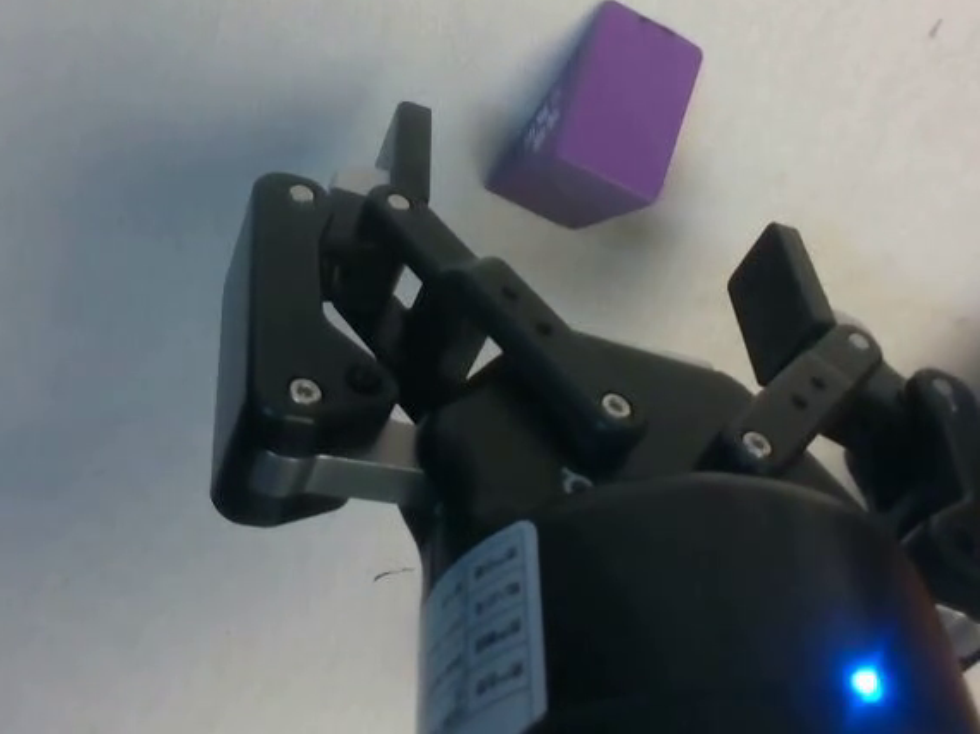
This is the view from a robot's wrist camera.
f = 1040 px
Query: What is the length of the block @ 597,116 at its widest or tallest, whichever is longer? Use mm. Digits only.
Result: 56
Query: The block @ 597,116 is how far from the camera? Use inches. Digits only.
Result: 9.5
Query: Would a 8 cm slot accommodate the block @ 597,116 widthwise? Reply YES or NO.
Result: YES.
